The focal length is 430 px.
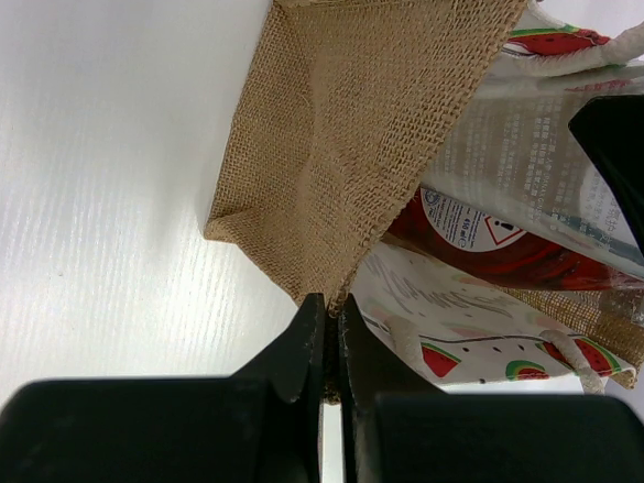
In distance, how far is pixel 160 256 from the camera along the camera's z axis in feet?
0.77

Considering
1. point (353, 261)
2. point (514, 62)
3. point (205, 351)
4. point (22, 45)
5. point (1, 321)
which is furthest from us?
point (205, 351)

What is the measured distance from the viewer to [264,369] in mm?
84

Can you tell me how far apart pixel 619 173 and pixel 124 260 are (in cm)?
21.7

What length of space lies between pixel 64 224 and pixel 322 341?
0.540 feet

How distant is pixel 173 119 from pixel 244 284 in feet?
0.34

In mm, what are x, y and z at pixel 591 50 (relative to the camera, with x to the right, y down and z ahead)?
(84, -59, 132)

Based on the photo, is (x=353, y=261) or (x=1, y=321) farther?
(x=1, y=321)

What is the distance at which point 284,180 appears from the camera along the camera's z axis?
22.0 centimetres

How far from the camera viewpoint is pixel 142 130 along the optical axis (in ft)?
0.69

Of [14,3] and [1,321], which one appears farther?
[1,321]

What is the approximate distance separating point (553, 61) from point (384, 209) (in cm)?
8.2

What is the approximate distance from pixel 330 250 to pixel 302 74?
0.386 ft

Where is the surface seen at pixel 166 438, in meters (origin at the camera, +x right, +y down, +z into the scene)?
(-0.011, 0.014, 0.031)

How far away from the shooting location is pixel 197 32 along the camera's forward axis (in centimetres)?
21.0

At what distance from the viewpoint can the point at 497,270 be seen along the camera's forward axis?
0.738ft

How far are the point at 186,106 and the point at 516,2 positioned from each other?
0.16 meters

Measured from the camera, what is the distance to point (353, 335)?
4.07 inches

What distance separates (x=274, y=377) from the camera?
3.11 inches

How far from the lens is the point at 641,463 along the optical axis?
1.14 inches

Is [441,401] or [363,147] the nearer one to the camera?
[441,401]

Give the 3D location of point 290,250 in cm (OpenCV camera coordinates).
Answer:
(-1.4, 0.4, 18.7)

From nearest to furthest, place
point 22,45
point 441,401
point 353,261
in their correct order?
point 441,401, point 353,261, point 22,45
